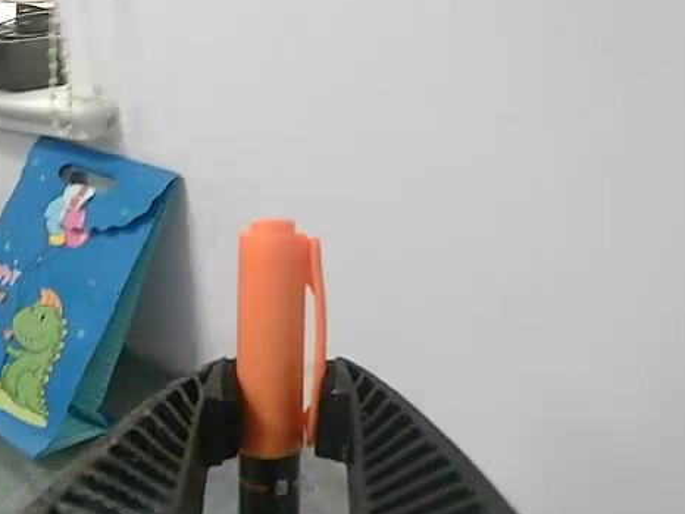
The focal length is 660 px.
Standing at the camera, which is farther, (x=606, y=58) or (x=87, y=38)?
(x=87, y=38)

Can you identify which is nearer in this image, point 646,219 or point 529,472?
point 646,219

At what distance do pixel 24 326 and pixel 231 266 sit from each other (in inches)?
7.62

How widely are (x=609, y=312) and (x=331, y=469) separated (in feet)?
0.854

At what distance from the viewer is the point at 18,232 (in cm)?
62.2

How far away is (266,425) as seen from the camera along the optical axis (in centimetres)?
12.2

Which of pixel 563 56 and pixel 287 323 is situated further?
pixel 563 56

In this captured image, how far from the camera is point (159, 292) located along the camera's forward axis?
65.4 centimetres

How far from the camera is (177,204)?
59.6cm

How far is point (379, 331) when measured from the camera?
1.732 ft

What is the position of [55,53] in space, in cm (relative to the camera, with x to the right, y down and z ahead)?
(-26.3, -18.7, 60.0)

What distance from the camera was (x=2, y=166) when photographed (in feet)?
2.263

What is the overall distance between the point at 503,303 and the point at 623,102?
154 millimetres

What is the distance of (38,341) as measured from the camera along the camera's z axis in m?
0.577

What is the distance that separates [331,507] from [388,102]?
310 millimetres

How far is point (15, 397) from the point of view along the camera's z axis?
569mm

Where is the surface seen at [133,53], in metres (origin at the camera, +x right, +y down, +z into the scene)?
(-0.179, -0.174, 0.560)

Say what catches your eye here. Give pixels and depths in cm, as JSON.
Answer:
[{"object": "white wall", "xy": [543, 191], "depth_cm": 42.2}, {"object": "blue gift bag", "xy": [43, 323], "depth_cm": 58.1}, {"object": "black pen", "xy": [274, 323], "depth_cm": 11.9}]
